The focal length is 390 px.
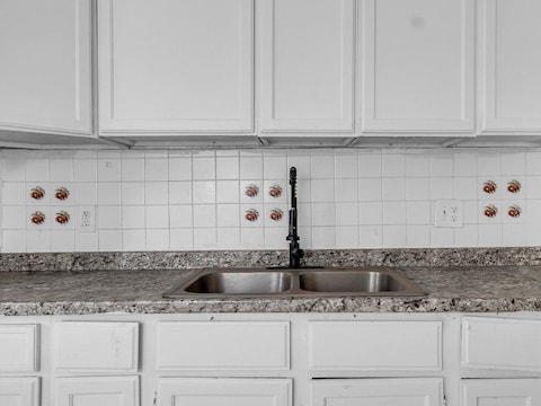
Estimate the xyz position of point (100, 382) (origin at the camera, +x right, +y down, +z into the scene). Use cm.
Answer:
(-51, 54, 121)

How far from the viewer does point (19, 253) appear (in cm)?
179

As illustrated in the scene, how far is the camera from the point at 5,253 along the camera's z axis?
179cm

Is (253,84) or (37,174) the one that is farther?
(37,174)

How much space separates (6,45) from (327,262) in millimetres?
1433

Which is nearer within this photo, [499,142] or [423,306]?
[423,306]

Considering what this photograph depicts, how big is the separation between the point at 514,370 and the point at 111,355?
4.02 feet

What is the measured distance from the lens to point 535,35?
1.39m

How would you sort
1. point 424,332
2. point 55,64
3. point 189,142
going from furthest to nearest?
1. point 189,142
2. point 55,64
3. point 424,332

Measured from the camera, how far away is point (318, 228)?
5.77 ft

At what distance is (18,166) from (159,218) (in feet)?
2.14

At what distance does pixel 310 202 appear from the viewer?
1760mm

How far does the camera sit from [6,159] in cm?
179

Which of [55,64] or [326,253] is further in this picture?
[326,253]

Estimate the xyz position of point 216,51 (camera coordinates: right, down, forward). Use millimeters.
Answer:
(-194, -558, 1438)

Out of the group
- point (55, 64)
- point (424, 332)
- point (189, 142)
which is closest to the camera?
point (424, 332)

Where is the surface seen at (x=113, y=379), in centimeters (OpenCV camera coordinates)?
(-47, 53, 121)

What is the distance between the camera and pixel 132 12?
1459 millimetres

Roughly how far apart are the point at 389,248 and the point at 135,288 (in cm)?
107

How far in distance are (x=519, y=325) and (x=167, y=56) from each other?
149 cm

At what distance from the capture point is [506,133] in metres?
1.42

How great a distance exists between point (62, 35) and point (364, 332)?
145 cm

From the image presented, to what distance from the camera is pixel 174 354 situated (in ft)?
3.91
